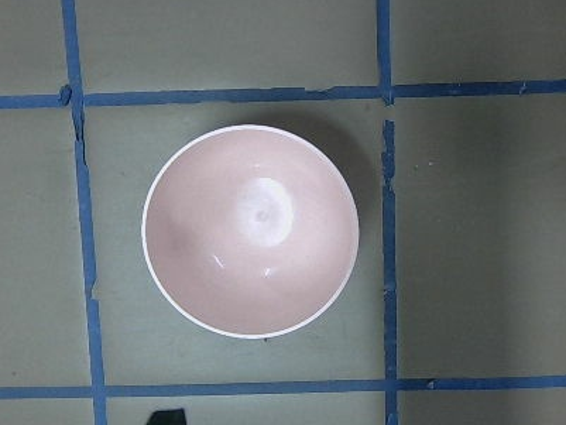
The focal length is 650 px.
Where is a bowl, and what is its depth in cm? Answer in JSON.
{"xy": [250, 219], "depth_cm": 51.2}
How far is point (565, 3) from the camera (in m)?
0.49
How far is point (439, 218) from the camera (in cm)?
51.7
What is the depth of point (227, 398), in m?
0.54
